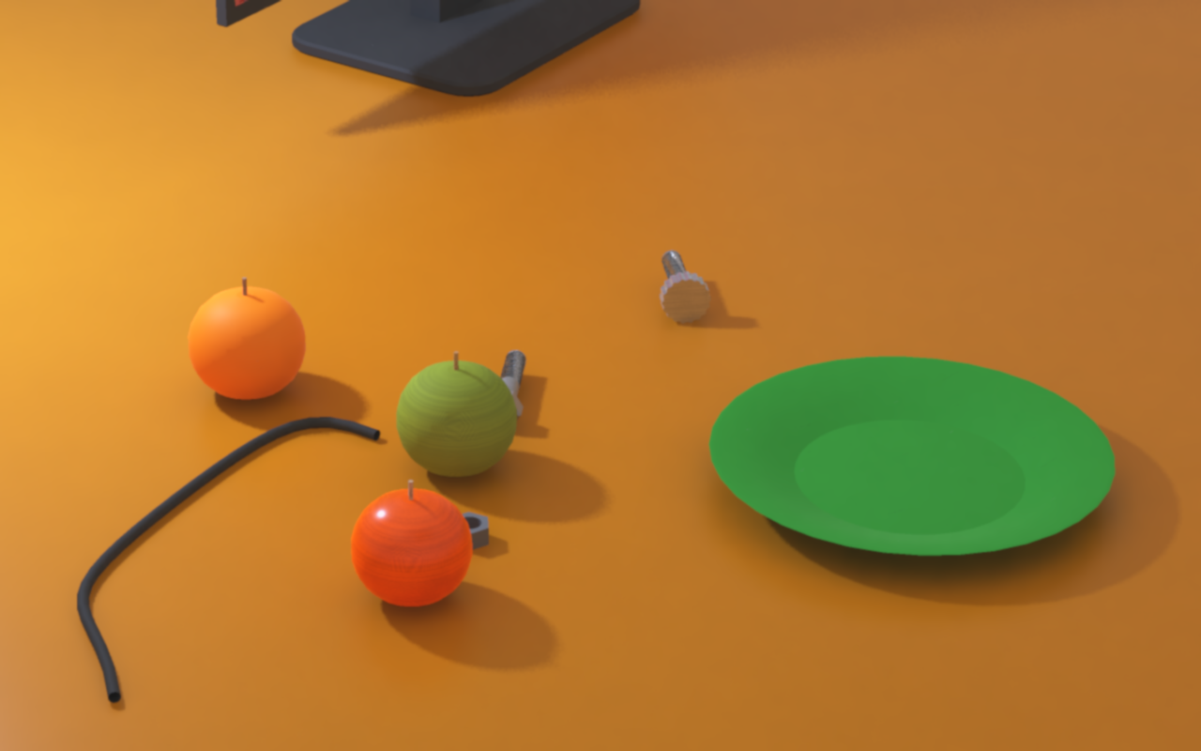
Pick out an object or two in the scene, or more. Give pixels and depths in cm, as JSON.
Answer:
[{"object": "plate", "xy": [912, 455], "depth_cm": 174.0}]

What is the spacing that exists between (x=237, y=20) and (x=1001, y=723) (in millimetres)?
777

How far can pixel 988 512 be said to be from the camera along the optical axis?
168.8 cm

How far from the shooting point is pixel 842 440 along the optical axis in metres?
1.754

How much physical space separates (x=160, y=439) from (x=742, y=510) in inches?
12.60

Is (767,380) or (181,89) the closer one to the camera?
(767,380)

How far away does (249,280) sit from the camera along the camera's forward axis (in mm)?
1925

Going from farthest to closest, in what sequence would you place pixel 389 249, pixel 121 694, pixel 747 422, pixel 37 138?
pixel 37 138 → pixel 389 249 → pixel 747 422 → pixel 121 694

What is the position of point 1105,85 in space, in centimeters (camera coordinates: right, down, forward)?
(34.4, -19.7, 220.5)

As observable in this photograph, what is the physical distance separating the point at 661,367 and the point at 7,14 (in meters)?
0.693

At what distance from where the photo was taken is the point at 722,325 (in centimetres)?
188.2

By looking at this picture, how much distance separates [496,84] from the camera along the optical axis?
85.74 inches

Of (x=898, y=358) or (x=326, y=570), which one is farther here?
(x=898, y=358)

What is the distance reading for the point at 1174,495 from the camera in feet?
5.626

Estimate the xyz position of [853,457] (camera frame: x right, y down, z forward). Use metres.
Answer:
(0.136, 0.044, 1.738)

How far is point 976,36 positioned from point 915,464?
0.627 meters

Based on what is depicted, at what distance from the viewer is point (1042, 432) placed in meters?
1.749

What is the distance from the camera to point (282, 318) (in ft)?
5.808
